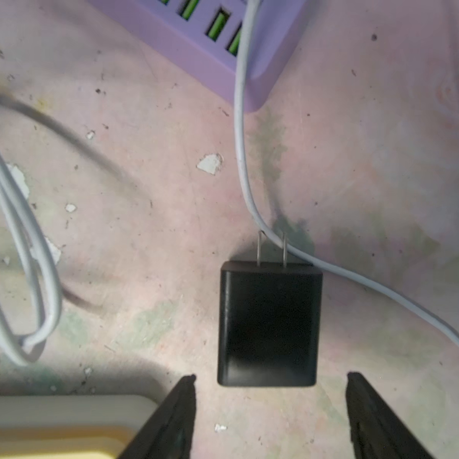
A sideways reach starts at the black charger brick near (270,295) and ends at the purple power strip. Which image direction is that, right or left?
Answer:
left
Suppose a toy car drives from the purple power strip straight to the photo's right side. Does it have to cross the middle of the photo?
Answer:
yes
